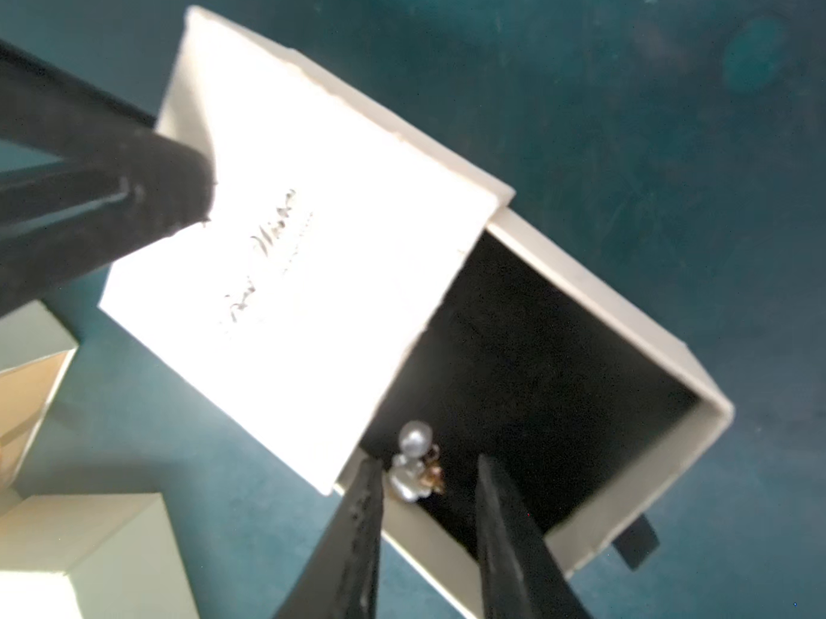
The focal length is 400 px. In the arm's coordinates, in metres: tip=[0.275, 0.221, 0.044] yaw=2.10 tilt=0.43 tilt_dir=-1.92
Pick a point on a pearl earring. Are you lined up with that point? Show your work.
Pearl earring: at (412, 460)
Going straight down, the gripper lands at: (427, 454)
Gap right in the picture ~ -0.005 m
Gap up in the picture ~ -0.002 m
Picture right, in the arm's axes = (cos(yaw), sin(yaw)) = (cos(2.10), sin(2.10)) = (-0.505, 0.863)
Picture up, in the arm's axes = (-sin(yaw), cos(yaw)) = (-0.863, -0.505)
Move = gap right * picture right + gap up * picture up = -0.005 * (-0.505, 0.863) + (-0.002) * (-0.863, -0.505) = (0.004, -0.003) m
Goal = tip + move = (0.275, 0.221) + (0.004, -0.003) = (0.279, 0.218) m
Distance to move = sqrt(0.004**2 + (-0.003)**2) = 0.005 m
Lined up (within 0.02 m)? 0.005 < 0.02, so yes
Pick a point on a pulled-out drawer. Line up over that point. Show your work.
Pulled-out drawer: at (705, 401)
Going straight down, the gripper lands at: (427, 454)
Gap right in the picture ~ 0.057 m
Gap up in the picture ~ 0.028 m
Picture right, in the arm's axes = (cos(yaw), sin(yaw)) = (cos(2.10), sin(2.10)) = (-0.505, 0.863)
Picture up, in the arm's axes = (-sin(yaw), cos(yaw)) = (-0.863, -0.505)
Move = gap right * picture right + gap up * picture up = 0.057 * (-0.505, 0.863) + 0.028 * (-0.863, -0.505) = (-0.053, 0.035) m
Goal = tip + move = (0.275, 0.221) + (-0.053, 0.035) = (0.222, 0.256) m
Distance to move = sqrt((-0.053)**2 + 0.035**2) = 0.064 m
Lined up before the move (within 0.02 m)? 0.064 >= 0.02, so no
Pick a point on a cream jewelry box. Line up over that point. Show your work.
Cream jewelry box: at (306, 251)
Going straight down, the gripper lands at: (427, 454)
Gap right in the picture ~ -0.024 m
Gap up in the picture ~ 0.051 m
Picture right, in the arm's axes = (cos(yaw), sin(yaw)) = (cos(2.10), sin(2.10)) = (-0.505, 0.863)
Picture up, in the arm's axes = (-sin(yaw), cos(yaw)) = (-0.863, -0.505)
Move = gap right * picture right + gap up * picture up = -0.024 * (-0.505, 0.863) + 0.051 * (-0.863, -0.505) = (-0.032, -0.046) m
Goal = tip + move = (0.275, 0.221) + (-0.032, -0.046) = (0.243, 0.175) m
Distance to move = sqrt((-0.032)**2 + (-0.046)**2) = 0.056 m
Lined up before the move (within 0.02 m)? 0.056 >= 0.02, so no
